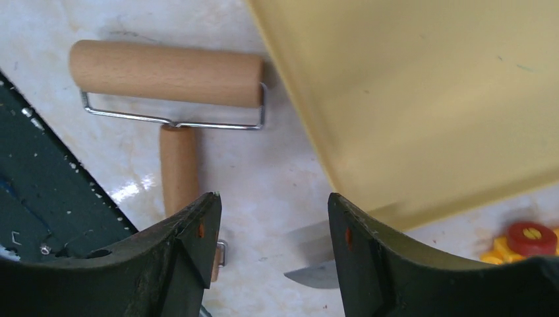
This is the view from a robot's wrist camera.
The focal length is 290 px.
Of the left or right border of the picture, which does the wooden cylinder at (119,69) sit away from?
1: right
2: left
1
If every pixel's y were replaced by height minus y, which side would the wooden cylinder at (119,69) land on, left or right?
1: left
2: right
1
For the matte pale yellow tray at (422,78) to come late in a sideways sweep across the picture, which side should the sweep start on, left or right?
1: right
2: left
2
